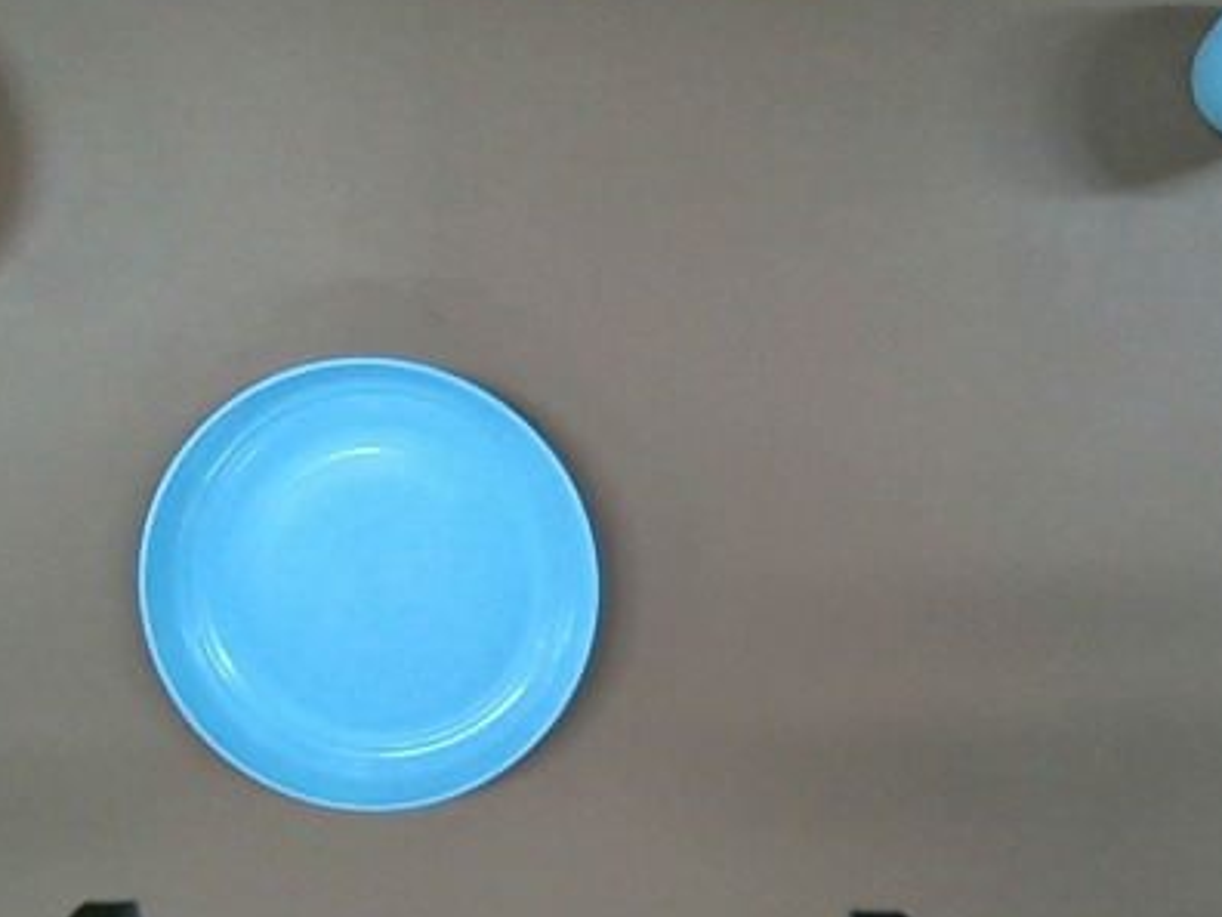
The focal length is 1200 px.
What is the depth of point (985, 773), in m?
0.550
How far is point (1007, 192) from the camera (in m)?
0.522
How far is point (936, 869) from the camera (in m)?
0.555
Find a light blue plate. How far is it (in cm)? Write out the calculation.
Position in the image: (368, 560)
Edges: (140, 585), (597, 585)
Apparent size = 597 - 140 = 457 px
Real size ≈ 20.1 cm
Distance = focal length * real size / apparent size = 1200 * 20.1 / 457 = 52.8 cm
